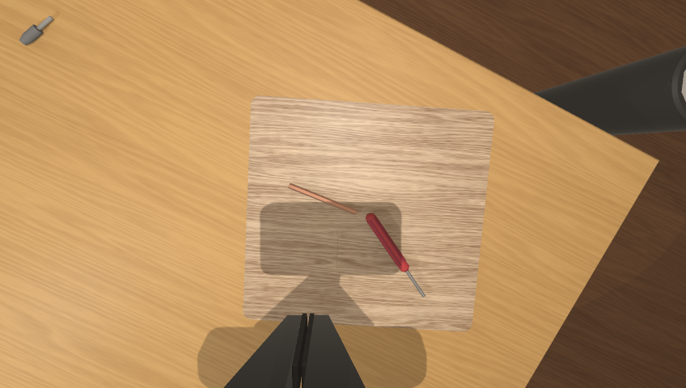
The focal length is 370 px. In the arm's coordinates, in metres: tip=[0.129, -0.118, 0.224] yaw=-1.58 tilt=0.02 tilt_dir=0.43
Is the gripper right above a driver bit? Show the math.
Driver bit: at (322, 199)
Where the gripper would land: (329, 210)
Gap right in the image ≈ -0.007 m
Gap up in the image ≈ 0.013 m
Image right, in the arm's axes = (cos(yaw), sin(yaw)) = (cos(-1.58), sin(-1.58)) = (-0.009, -1.000)
Image up, in the arm's axes = (-sin(yaw), cos(yaw)) = (1.000, -0.009)
Move = gap right · image right + gap up · image up = -0.007 · (-0.009, -1.000) + 0.013 · (1.000, -0.009) = (0.013, 0.007) m
Target = tip + move = (0.129, -0.118) + (0.013, 0.007) = (0.142, -0.111) m
Length of the move = √(0.013² + 0.007²) = 0.015 m
Lined up (within 0.02 m)? 0.015 < 0.02, so yes
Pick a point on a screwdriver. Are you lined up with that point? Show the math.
Screwdriver: at (391, 246)
Where the gripper would land: (329, 210)
Gap right in the image ≈ 0.065 m
Gap up in the image ≈ -0.037 m
Image right, in the arm's axes = (cos(yaw), sin(yaw)) = (cos(-1.58), sin(-1.58)) = (-0.009, -1.000)
Image up, in the arm's axes = (-sin(yaw), cos(yaw)) = (1.000, -0.009)
Move = gap right · image right + gap up · image up = 0.065 · (-0.009, -1.000) + (-0.037) · (1.000, -0.009) = (-0.038, -0.065) m
Target = tip + move = (0.129, -0.118) + (-0.038, -0.065) = (0.091, -0.183) m
Length of the move = √((-0.038)² + (-0.065)²) = 0.075 m
Lined up (within 0.02 m)? 0.075 ≥ 0.02, so no
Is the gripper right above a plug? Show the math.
Plug: at (34, 31)
Where the gripper would land: (329, 210)
Gap right in the image ≈ -0.293 m
Gap up in the image ≈ 0.180 m
Image right, in the arm's axes = (cos(yaw), sin(yaw)) = (cos(-1.58), sin(-1.58)) = (-0.009, -1.000)
Image up, in the arm's axes = (-sin(yaw), cos(yaw)) = (1.000, -0.009)
Move = gap right · image right + gap up · image up = -0.293 · (-0.009, -1.000) + 0.180 · (1.000, -0.009) = (0.183, 0.291) m
Target = tip + move = (0.129, -0.118) + (0.183, 0.291) = (0.312, 0.173) m
Length of the move = √(0.183² + 0.291²) = 0.344 m
Lined up (within 0.02 m)? 0.344 ≥ 0.02, so no
